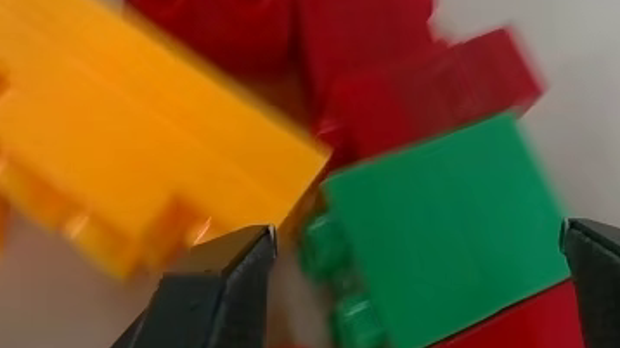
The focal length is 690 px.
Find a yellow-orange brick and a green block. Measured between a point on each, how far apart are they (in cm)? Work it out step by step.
Yellow-orange brick: at (127, 146), depth: about 10.6 cm
Green block: at (439, 231), depth: about 11.5 cm
Difference across the image: about 5.1 cm
Depth difference = 11.5 - 10.6 = 0.9 cm
Distance = sqrt(difference across the image^2 + depth difference^2) = sqrt(5.1^2 + 0.9^2) = 5.2 cm
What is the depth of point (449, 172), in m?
0.120
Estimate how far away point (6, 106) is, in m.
0.104
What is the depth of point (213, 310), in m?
0.071
